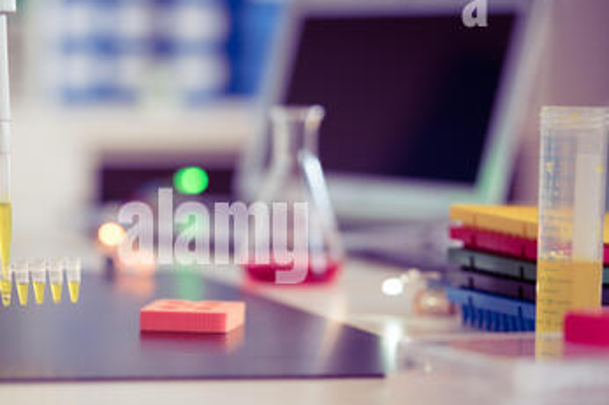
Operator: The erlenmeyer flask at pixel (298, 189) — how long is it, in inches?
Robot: Roughly 6.3 inches.
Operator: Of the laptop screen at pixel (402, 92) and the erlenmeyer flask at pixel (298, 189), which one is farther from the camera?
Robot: The laptop screen.
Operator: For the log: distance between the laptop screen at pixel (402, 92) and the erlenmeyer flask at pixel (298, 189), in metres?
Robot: Roughly 0.368 metres.
